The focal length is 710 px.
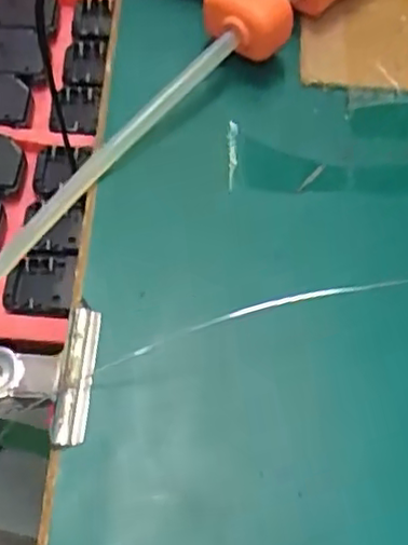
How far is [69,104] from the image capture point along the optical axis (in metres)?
0.681

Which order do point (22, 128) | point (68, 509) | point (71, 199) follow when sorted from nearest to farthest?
point (68, 509)
point (71, 199)
point (22, 128)

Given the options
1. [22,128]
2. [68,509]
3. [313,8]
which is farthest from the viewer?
[22,128]

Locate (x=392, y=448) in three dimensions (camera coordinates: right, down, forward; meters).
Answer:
(0.060, 0.057, 0.226)

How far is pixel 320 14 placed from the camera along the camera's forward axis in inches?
12.86

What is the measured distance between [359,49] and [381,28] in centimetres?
1.7

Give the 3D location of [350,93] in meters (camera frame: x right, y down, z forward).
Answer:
(0.060, -0.073, 0.311)

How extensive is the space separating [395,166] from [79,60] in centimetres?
50.0

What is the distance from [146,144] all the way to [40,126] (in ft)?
1.359

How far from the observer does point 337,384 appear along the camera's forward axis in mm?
231

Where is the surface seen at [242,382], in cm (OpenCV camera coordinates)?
(1.3, 3.7, 23.1)

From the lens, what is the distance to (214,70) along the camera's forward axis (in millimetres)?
302

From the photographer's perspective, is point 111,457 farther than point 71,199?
No

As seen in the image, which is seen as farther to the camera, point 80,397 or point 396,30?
point 396,30

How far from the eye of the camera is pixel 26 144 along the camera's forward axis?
0.665 meters

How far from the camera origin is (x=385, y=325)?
0.769 ft

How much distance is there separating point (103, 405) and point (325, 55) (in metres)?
0.181

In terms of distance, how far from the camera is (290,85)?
31.4cm

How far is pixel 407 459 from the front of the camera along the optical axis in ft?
0.738

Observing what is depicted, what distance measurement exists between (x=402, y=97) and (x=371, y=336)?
4.92 inches

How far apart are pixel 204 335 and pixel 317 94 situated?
0.432 feet

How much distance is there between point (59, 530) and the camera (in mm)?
218
